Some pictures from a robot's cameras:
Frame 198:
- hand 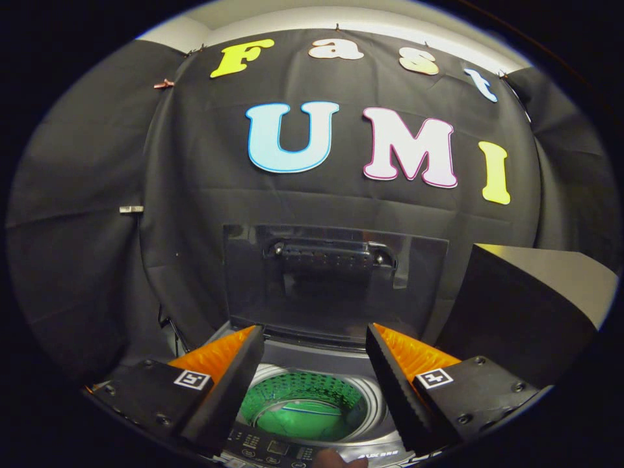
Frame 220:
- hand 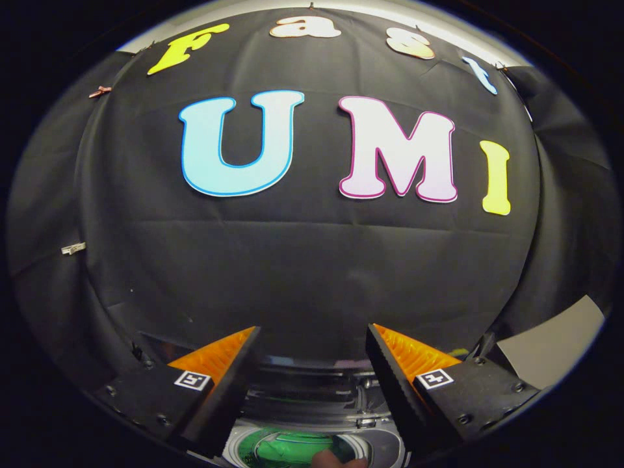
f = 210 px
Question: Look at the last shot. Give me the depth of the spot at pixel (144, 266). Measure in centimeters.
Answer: 48.4

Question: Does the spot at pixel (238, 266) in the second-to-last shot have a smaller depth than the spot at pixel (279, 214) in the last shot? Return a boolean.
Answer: true

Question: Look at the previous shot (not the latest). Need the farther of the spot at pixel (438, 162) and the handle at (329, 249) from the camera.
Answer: spot at pixel (438, 162)

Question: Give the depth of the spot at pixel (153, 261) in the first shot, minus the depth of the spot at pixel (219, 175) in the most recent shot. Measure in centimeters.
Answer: 27.0

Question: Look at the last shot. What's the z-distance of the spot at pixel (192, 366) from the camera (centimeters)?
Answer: 7.4

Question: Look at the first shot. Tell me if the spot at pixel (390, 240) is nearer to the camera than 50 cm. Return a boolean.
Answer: true

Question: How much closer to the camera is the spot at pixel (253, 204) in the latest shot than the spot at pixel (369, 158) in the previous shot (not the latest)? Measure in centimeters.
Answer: 16.1

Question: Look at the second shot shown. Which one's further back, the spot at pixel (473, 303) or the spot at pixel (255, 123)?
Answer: spot at pixel (473, 303)

